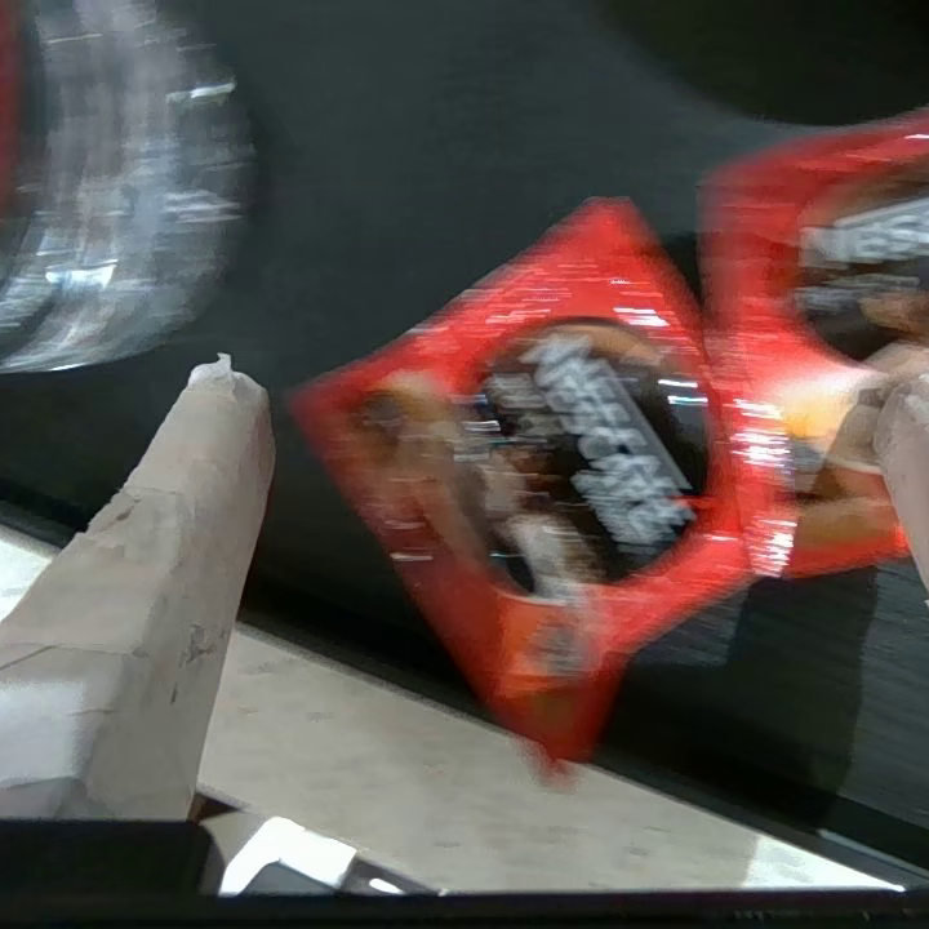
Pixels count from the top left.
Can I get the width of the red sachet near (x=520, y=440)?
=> I'd estimate 0.056 m.
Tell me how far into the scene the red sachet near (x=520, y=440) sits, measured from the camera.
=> Estimated at 0.128 m.
